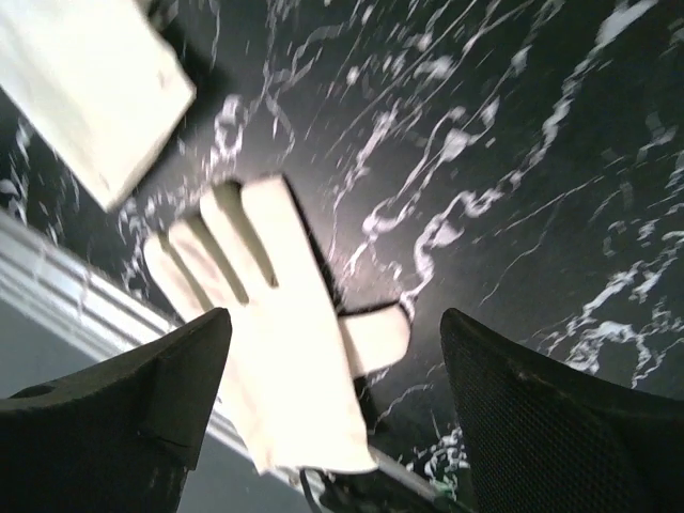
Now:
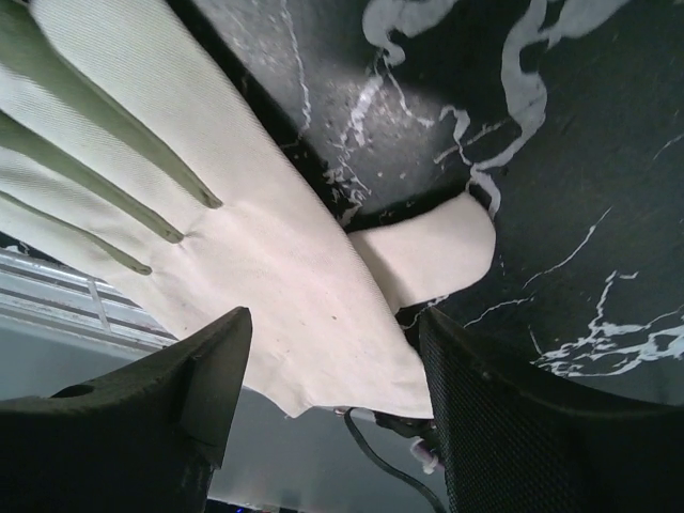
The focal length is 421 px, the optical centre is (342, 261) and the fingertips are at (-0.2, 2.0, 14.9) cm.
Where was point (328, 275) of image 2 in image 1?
[320, 343]
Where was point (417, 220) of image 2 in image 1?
[372, 315]
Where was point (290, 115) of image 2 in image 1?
[324, 252]
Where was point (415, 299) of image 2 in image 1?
[364, 370]
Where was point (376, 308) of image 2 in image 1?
[342, 366]
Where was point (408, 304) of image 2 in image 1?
[360, 374]
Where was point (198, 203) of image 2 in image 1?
[266, 283]
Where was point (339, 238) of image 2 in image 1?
[332, 319]
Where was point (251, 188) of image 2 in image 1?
[296, 280]
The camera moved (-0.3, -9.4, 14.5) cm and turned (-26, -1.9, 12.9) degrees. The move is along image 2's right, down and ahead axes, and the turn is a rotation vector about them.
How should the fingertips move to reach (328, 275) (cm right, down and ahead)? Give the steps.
Same point in image 1: (320, 343)
Lens distortion: small
Without the rotation = (320, 343) rotated by (26, 1.9, -12.9) degrees = (331, 151)
Disparity in y = 151 - 275 = -124 px
Pixels from centre = 151 - 261 = -110 px
Depth = (focal length × move down - pixels from centre × move ahead) / disparity = (421 × (-9.4) - (-110) × 14.5) / (-124) = (-3957.4 - (-1595)) / (-124) = -2362.4 / (-124) = 19.1 cm
Right of the camera = (x - centre x) × depth / focal length = (328 - 342) × 19.1 / 421 = -0.6 cm
Down from the camera = (y - centre y) × depth / focal length = (275 - 261) × 19.1 / 421 = 0.6 cm
Offset = (right, down, depth) - fingertips = (-0.6, 0.6, 19.1) - (-0.2, 2.0, 14.9) = (-0.4, -1.4, 4.2) cm
Between the fingers? no
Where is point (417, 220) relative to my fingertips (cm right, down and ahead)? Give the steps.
Same point in image 1: (372, 315)
Lens distortion: small
Without the rotation = (372, 315) rotated by (26, 1.9, -12.9) degrees = (377, 110)
Disparity in y = 110 - 220 = -110 px
Pixels from centre = 110 - 261 = -151 px
Depth = (focal length × move down - pixels from centre × move ahead) / disparity = (421 × (-9.4) - (-151) × 14.5) / (-110) = (-3957.4 - (-2189.5)) / (-110) = -1767.9 / (-110) = 16.1 cm
Right of the camera = (x - centre x) × depth / focal length = (417 - 342) × 16.1 / 421 = 2.9 cm
Down from the camera = (y - centre y) × depth / focal length = (220 - 261) × 16.1 / 421 = -1.6 cm
Offset = (right, down, depth) - fingertips = (2.9, -1.6, 16.1) - (-0.2, 2.0, 14.9) = (3.1, -3.6, 1.2) cm
Between the fingers? no
